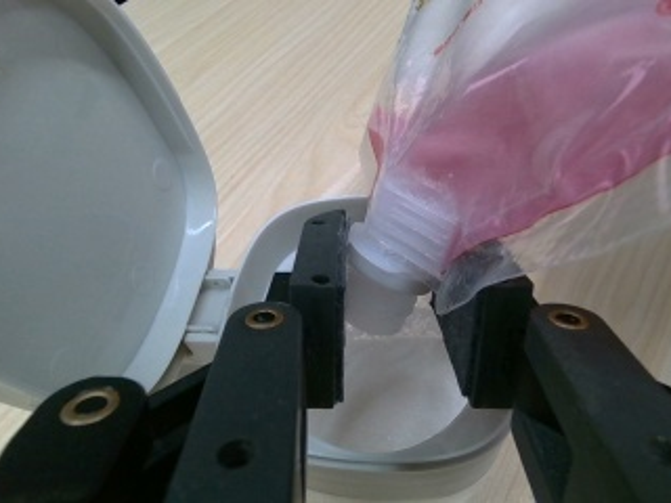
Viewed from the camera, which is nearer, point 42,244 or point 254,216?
point 42,244

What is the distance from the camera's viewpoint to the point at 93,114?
101mm

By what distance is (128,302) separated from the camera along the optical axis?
0.11m

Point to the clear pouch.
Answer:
[592,116]

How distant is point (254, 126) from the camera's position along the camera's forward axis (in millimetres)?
334

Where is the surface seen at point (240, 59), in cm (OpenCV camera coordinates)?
(-8.1, -16.4, 39.4)

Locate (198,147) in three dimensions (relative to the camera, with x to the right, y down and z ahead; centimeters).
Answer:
(-3.8, -2.9, 12.8)

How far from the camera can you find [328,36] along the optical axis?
0.40 m

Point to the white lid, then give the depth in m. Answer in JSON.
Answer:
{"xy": [47, 200], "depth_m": 0.091}

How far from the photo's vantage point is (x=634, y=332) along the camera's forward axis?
201 mm

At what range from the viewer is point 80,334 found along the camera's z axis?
87mm

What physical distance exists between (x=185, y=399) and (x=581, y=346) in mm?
62

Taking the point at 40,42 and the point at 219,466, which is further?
the point at 40,42

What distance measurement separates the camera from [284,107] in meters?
0.34

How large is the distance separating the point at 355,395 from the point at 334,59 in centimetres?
28.2

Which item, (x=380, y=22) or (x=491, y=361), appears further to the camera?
(x=380, y=22)

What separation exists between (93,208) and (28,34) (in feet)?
0.11

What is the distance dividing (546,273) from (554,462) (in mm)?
178

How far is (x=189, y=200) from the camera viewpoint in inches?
5.27
